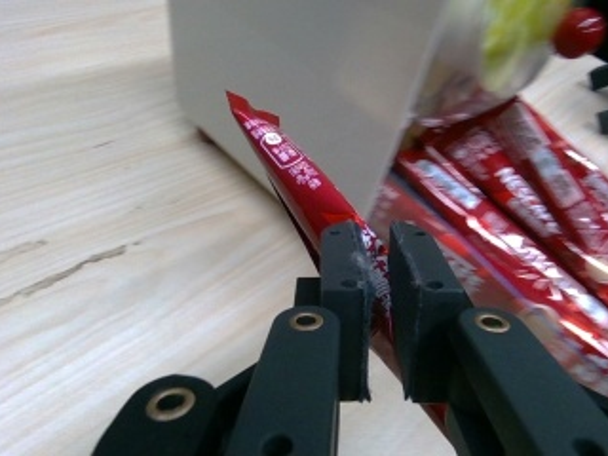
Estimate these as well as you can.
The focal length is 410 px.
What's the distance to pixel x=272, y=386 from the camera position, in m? 0.057 m
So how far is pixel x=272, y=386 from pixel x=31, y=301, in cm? 18.2 cm
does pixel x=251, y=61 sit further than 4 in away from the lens yes
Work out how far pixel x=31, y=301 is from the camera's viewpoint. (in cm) 19.5 cm
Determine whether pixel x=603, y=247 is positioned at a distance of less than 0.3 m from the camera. yes
